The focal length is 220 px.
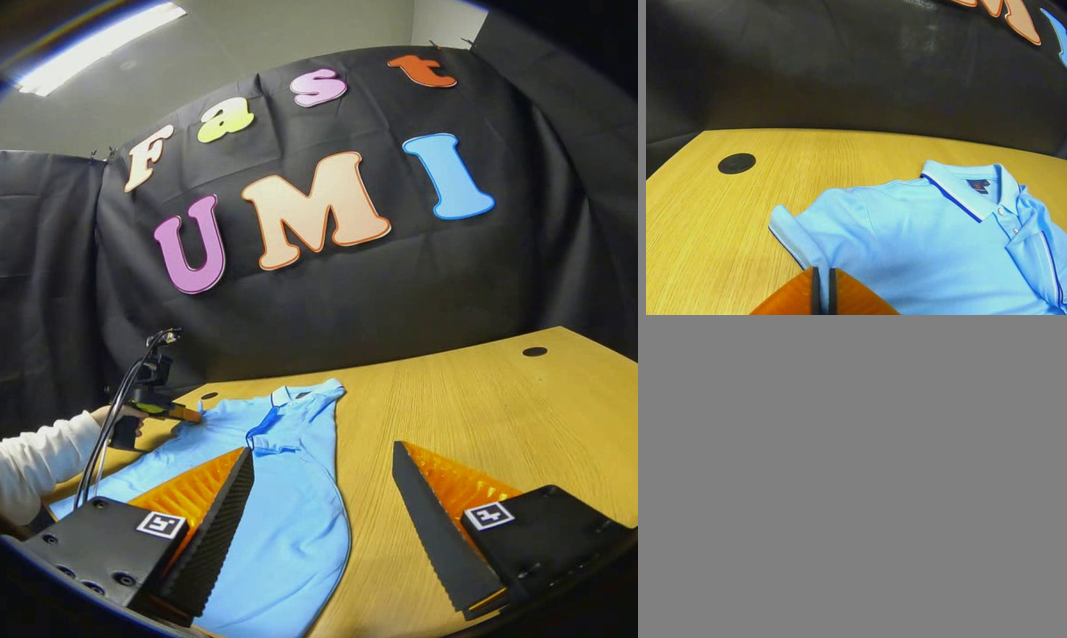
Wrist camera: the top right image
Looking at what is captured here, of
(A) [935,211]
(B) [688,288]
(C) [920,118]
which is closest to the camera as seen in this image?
(B) [688,288]

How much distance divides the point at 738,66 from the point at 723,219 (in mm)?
257

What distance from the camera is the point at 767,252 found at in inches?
6.06

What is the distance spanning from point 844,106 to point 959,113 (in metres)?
0.208

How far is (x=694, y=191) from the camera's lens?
7.93 inches

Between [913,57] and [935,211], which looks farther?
[913,57]

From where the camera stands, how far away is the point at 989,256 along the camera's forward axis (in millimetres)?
167

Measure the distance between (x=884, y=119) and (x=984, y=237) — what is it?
0.257 m

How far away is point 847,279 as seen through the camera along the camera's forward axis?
11.5 centimetres

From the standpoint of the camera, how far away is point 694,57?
235mm

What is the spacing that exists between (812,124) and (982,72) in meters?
0.328

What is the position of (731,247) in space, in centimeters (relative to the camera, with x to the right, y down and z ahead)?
(-10.9, 8.9, 15.0)

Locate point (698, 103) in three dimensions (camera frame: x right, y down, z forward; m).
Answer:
(-0.263, -0.120, 0.286)

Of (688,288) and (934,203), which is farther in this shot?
(934,203)

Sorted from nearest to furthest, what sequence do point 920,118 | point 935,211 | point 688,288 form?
1. point 688,288
2. point 935,211
3. point 920,118

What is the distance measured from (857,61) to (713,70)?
22.6 cm

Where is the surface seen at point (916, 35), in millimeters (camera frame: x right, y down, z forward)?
(100, -219, 273)

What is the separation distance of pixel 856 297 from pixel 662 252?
0.189 meters

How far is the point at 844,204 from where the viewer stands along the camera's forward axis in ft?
0.683

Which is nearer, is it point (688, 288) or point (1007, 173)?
point (688, 288)

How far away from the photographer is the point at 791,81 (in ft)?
0.984

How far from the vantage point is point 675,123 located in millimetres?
287

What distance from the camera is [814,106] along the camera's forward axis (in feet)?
1.092
